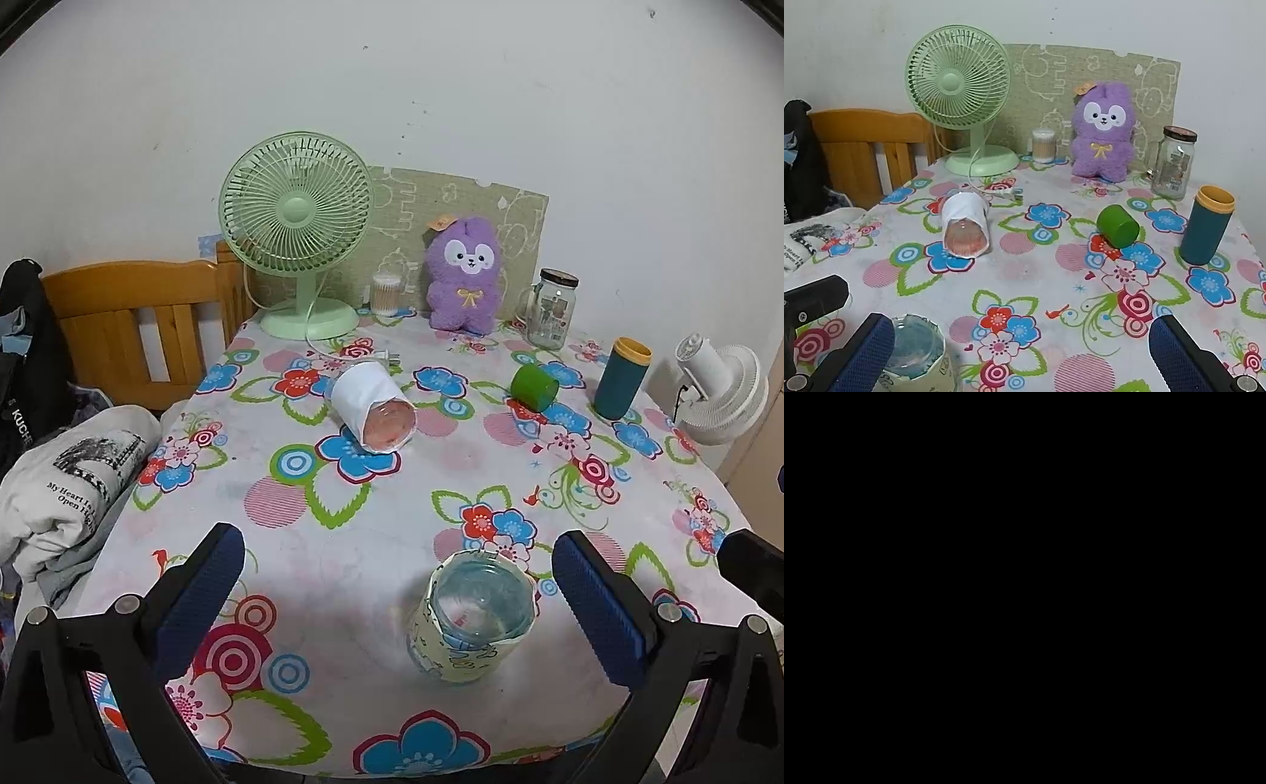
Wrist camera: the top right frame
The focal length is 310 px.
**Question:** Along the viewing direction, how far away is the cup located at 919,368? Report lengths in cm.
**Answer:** 18.7 cm

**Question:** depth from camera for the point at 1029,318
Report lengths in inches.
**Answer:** 12.5 in

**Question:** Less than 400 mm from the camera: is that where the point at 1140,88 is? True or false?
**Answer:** false

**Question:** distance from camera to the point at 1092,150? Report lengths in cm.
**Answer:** 63.6 cm

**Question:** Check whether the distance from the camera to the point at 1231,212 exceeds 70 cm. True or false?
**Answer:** false

